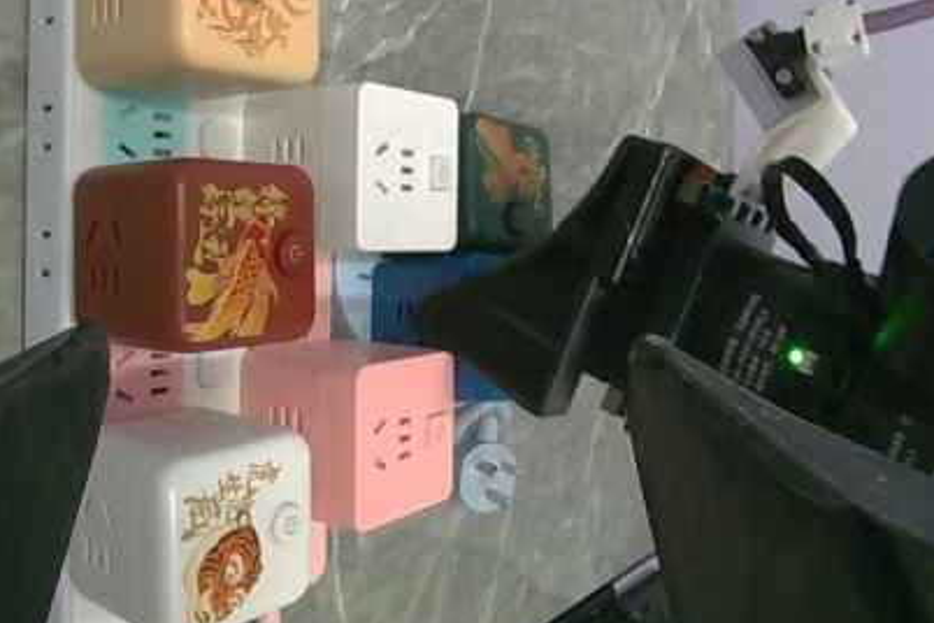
Prompt: Sweeping your gaze down the frame from its upper edge, which would you notice first, the brown cube located at (196, 256) or the plug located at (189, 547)?
Response: the brown cube

Prompt: Which way should the camera pan to bring the plug to the centre of the view, right or left?
Response: left

Prompt: If the camera had to face away from the plug, which way would it rotate, right or left?
Response: right

